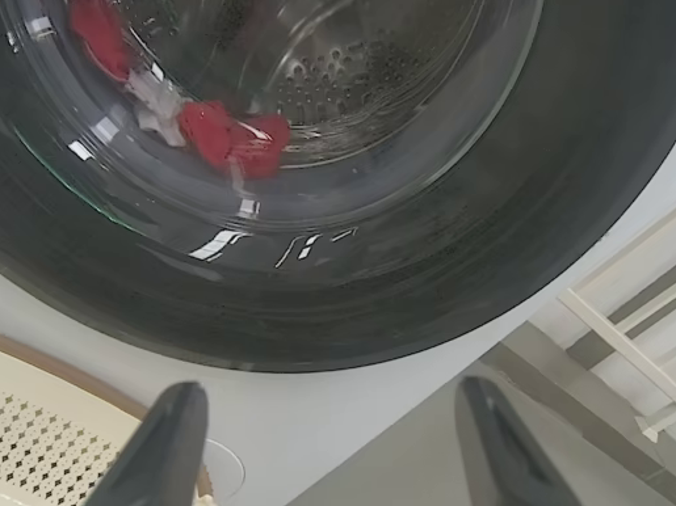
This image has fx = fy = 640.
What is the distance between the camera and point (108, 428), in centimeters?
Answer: Maybe 53.8 cm.
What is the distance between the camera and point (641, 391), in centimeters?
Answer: Maybe 189.2 cm.
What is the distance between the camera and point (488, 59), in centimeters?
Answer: Maybe 40.8 cm.
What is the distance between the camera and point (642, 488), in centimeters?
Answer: Maybe 173.4 cm.
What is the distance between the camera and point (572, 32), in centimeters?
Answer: Maybe 37.4 cm.
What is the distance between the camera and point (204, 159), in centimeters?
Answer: Maybe 48.8 cm.
